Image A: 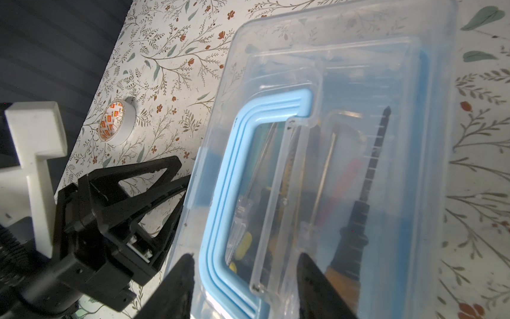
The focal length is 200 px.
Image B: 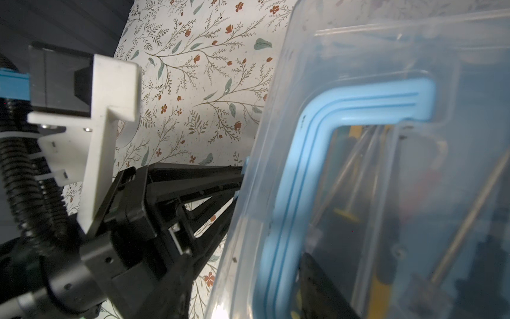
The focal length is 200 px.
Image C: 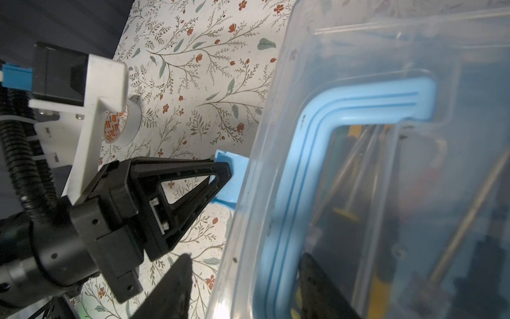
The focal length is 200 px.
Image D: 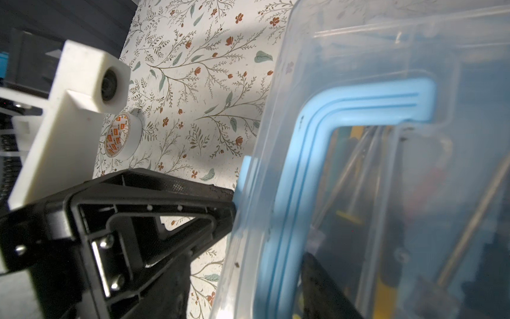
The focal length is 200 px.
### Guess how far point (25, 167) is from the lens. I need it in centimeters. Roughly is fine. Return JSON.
{"answer_cm": 9}

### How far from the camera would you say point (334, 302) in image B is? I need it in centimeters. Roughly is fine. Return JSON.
{"answer_cm": 7}

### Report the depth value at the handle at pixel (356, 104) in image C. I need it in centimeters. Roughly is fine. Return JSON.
{"answer_cm": 9}

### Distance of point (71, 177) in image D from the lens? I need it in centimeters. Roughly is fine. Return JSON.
{"answer_cm": 12}

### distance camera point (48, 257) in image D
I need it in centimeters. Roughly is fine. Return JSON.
{"answer_cm": 8}

